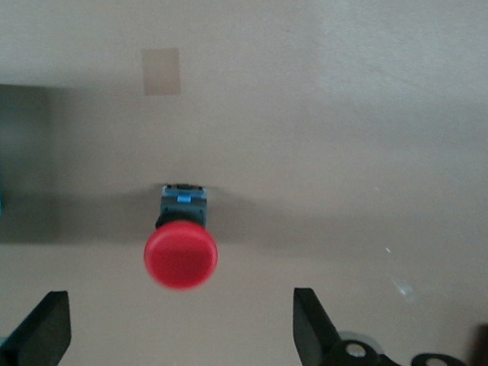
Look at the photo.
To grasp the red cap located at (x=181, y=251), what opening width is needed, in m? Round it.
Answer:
approx. 0.04 m
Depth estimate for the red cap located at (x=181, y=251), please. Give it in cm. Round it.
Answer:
approx. 20 cm
